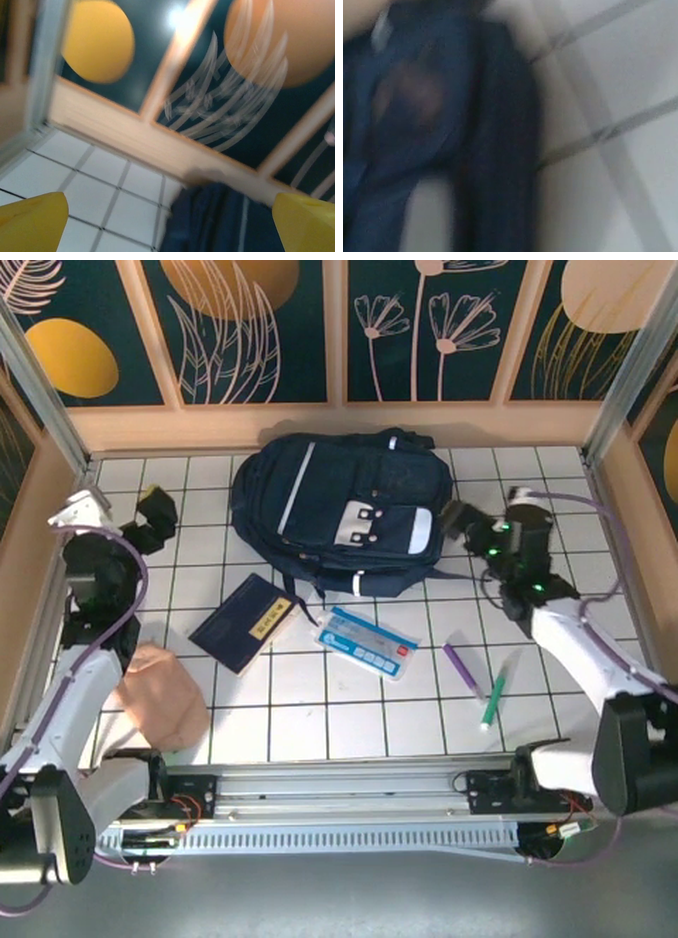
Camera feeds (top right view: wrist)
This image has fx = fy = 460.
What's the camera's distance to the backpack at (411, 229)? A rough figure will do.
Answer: 25cm
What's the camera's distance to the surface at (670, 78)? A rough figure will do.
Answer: 33cm
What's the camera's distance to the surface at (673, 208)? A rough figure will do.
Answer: 28cm
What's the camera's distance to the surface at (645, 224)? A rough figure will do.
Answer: 29cm
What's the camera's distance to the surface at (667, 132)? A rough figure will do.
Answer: 31cm
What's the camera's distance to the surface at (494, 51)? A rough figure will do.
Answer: 32cm
